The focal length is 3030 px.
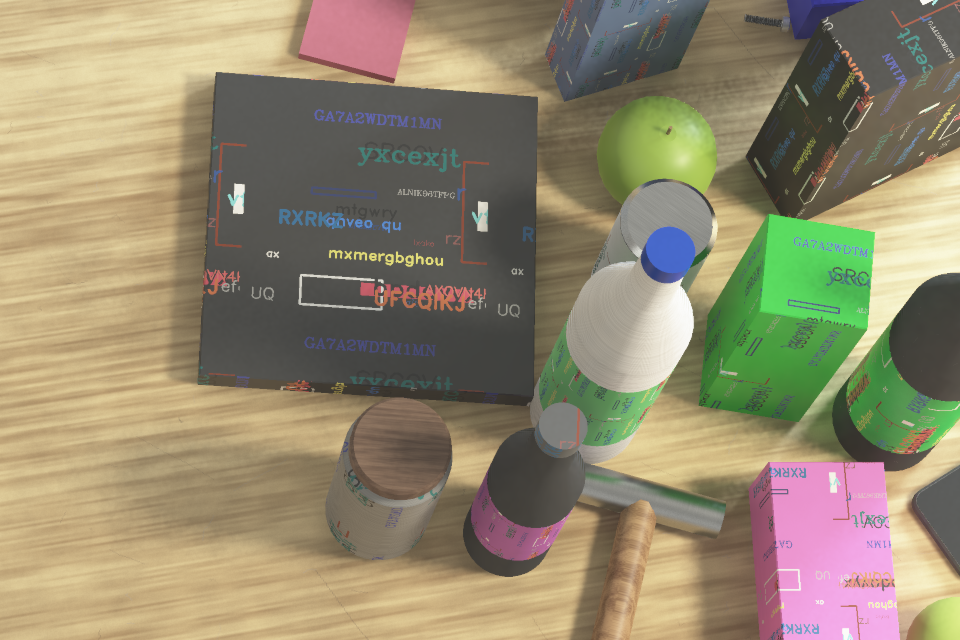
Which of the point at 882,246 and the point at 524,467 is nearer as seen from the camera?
the point at 524,467

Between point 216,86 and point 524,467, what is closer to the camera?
point 524,467

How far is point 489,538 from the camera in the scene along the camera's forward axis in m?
1.983

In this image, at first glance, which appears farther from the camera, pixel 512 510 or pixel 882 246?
pixel 882 246

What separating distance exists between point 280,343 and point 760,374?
0.324 m

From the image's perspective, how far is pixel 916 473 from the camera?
2.107m

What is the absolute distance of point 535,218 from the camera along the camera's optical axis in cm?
211.1

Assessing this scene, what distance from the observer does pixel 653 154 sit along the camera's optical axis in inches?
81.96

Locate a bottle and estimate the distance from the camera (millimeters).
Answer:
(527, 493), 1896 millimeters

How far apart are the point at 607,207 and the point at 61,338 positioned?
396 millimetres

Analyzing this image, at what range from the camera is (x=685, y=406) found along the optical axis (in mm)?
2101

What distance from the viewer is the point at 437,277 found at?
2085 millimetres

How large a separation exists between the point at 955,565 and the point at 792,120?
0.325 meters

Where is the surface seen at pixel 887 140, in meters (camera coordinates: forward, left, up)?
(2.074, -0.279, 0.123)

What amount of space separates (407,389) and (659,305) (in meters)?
0.263

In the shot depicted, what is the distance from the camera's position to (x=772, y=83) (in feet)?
7.212

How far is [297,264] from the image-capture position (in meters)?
2.074

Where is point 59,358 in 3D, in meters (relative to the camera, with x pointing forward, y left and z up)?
(2.049, 0.284, -0.026)

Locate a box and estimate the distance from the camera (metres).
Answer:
(787, 318), 1.934 metres
